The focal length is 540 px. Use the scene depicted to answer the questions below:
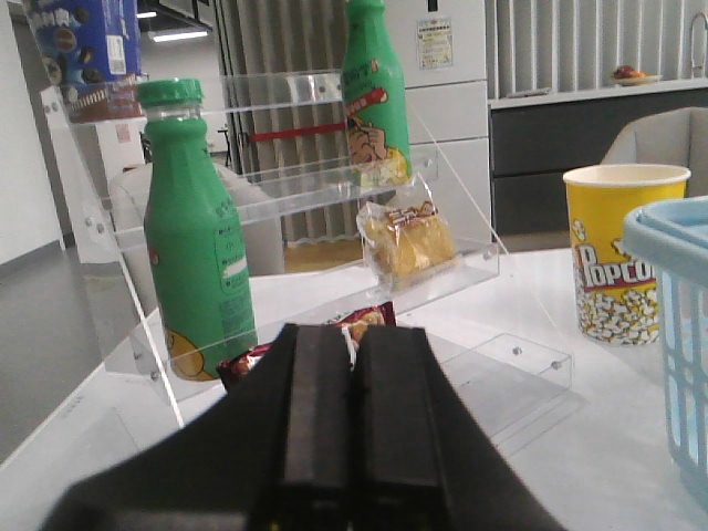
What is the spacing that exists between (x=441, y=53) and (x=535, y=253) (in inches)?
109.88

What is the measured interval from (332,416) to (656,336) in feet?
1.962

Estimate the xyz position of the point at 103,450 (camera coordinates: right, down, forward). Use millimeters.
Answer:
(-226, 188, 491)

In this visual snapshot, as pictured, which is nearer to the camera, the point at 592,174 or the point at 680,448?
the point at 680,448

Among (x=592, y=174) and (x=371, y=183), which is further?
(x=592, y=174)

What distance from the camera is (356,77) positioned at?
534 mm

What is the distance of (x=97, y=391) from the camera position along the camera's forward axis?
0.602 metres

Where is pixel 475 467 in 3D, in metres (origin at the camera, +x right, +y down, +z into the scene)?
(0.016, 0.031, 0.075)

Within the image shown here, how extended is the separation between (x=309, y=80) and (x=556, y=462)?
0.425 m

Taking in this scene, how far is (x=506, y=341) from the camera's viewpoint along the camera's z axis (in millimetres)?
616

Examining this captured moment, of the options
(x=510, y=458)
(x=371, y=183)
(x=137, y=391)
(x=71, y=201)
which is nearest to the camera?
(x=510, y=458)

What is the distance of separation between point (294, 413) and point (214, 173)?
12.35 inches

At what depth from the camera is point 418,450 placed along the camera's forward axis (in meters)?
0.076

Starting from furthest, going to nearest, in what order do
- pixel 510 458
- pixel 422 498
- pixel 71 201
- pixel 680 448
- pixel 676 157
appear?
pixel 676 157, pixel 71 201, pixel 510 458, pixel 680 448, pixel 422 498

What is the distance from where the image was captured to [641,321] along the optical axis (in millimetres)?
572

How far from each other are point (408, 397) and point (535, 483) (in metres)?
0.367

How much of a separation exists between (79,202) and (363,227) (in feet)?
0.817

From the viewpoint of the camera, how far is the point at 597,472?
15.85 inches

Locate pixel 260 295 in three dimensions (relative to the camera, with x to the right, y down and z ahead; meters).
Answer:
(-0.152, 0.088, 0.873)

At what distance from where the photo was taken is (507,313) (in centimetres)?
70.1

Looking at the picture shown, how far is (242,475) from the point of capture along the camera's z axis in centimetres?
6.8

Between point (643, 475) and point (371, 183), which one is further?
point (371, 183)

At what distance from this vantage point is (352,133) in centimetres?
55.5
